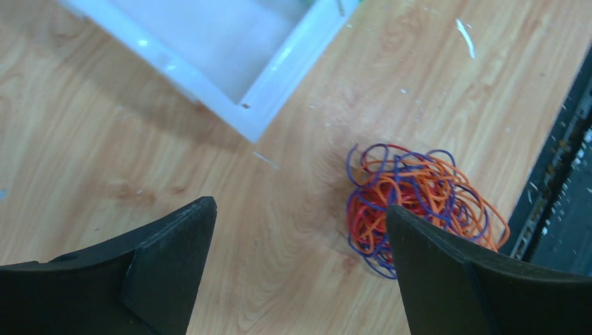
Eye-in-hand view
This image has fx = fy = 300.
1. How far into the scene is the spot at pixel x=537, y=187, counting from the camera? A rough figure will do. Tell me briefly.
It's roughly 272mm from the lens.
2. Is the spot at pixel x=450, y=299 in excess of 60mm from the lens?
Yes
3. How far does the camera sit from the spot at pixel x=154, y=239? A rough figure will do. Tell me briefly.
Close to 92mm.
